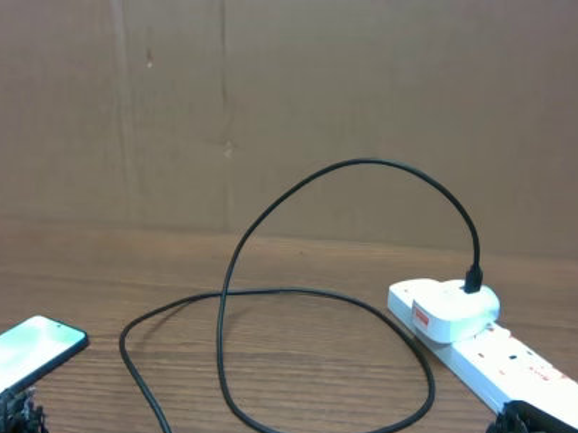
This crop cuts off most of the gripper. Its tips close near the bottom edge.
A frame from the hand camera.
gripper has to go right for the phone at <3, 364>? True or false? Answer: False.
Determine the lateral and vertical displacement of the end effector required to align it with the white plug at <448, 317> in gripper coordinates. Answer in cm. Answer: Right: 13.8 cm, then down: 12.9 cm.
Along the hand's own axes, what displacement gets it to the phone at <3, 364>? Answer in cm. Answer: Left: 22.7 cm, then down: 17.0 cm, then forward: 23.4 cm.
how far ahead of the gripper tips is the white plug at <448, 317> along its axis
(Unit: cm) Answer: 24.5 cm.
